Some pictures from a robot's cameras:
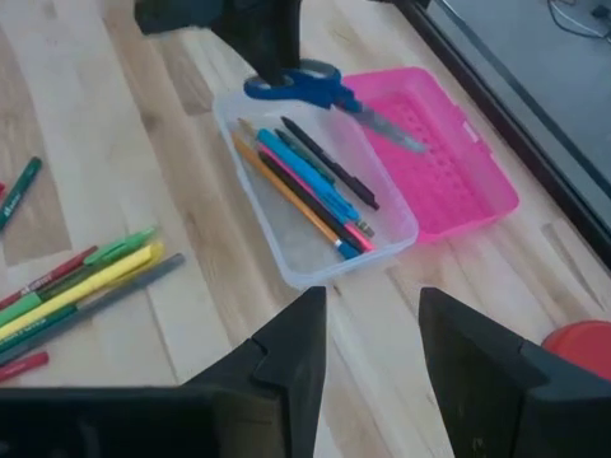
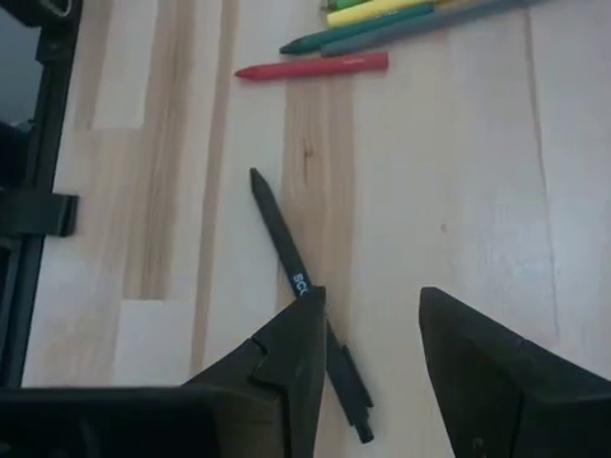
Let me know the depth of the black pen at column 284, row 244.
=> 8.4in
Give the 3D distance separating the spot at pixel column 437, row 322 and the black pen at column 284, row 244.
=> 5.2in
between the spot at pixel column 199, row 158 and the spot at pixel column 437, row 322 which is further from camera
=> the spot at pixel column 199, row 158
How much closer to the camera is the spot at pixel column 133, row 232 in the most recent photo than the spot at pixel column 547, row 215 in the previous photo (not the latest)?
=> 8.7in
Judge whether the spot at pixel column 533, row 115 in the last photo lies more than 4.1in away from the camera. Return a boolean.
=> true
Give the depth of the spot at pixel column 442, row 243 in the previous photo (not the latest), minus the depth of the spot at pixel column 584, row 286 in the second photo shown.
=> 9.2in
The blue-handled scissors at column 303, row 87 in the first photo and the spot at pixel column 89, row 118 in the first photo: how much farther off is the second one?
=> 3.1in
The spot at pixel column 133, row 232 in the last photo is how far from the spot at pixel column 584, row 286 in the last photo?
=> 9.2in
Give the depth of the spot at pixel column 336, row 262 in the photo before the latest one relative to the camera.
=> 15.0in
